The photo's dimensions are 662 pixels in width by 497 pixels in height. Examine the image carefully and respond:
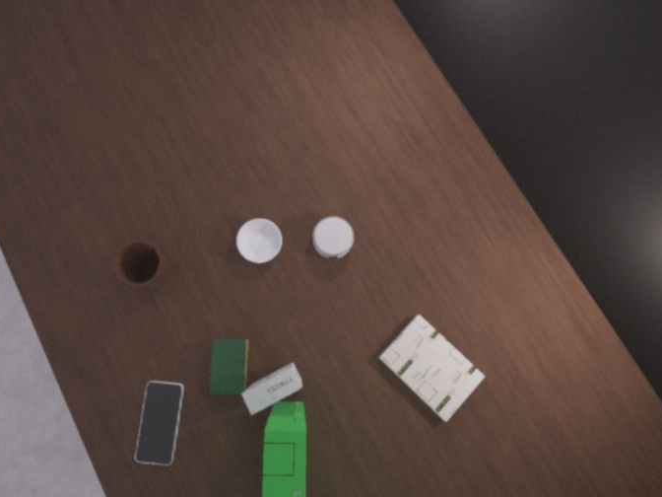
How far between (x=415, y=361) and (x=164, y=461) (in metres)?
0.525

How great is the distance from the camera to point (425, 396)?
90.8cm

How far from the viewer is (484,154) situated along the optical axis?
1044mm

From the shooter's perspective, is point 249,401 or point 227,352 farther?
point 227,352

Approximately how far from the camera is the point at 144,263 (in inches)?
36.39

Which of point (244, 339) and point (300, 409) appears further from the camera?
point (244, 339)

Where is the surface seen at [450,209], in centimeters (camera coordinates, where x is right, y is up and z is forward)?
(26.0, 8.5, 101.1)

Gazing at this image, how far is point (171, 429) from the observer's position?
86.8cm

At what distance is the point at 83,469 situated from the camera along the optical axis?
1.499m

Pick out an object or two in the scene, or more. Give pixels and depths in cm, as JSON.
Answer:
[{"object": "phone", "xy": [160, 423], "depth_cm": 86.9}, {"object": "book", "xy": [431, 368], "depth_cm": 92.0}, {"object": "can", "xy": [333, 237], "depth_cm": 94.3}, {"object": "sponge", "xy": [229, 366], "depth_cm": 88.4}]

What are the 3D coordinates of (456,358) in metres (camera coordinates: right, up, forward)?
(0.250, -0.220, 0.928)

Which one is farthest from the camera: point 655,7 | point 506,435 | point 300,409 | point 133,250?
point 506,435

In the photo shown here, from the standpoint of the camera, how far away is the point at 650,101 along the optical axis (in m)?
0.662

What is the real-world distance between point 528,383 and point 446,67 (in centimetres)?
70.4

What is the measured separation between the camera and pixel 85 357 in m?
0.890

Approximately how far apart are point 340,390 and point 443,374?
208mm

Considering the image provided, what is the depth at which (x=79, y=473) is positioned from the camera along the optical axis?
4.906 feet

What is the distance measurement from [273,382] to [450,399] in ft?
1.263
